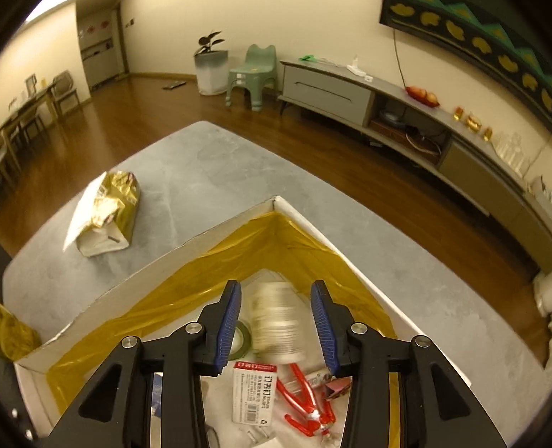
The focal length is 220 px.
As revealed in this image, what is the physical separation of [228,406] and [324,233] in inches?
9.78

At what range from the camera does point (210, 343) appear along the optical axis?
0.225 feet

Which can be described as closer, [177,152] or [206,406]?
[206,406]

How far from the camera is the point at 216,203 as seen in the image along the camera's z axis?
327 mm

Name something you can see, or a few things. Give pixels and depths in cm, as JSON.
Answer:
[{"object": "blurred pale roll", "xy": [276, 321], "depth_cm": 17.3}, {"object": "white box", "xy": [276, 204], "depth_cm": 16.8}, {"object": "potted plant", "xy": [212, 68], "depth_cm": 159.6}, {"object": "grey table", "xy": [205, 171], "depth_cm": 37.5}, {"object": "grey TV cabinet", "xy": [329, 89], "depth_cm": 110.3}, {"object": "green stool", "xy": [255, 75], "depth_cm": 134.2}]

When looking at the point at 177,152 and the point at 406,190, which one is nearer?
the point at 177,152

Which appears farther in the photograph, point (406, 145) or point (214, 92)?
point (214, 92)

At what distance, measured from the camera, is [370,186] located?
1.081m

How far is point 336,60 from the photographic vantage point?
120.2cm

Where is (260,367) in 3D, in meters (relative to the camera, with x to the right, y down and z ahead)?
(-0.012, 0.120, 0.156)

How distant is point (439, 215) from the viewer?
38.65 inches

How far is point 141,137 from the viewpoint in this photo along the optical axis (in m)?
1.355

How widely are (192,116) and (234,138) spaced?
4.589 feet

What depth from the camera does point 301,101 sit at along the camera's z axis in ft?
4.237

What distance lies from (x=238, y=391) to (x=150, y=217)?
0.276 metres

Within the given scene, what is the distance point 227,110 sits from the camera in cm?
158.8

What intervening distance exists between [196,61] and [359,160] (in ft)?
5.600

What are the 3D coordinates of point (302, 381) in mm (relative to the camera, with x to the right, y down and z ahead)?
(26, 150, 170)
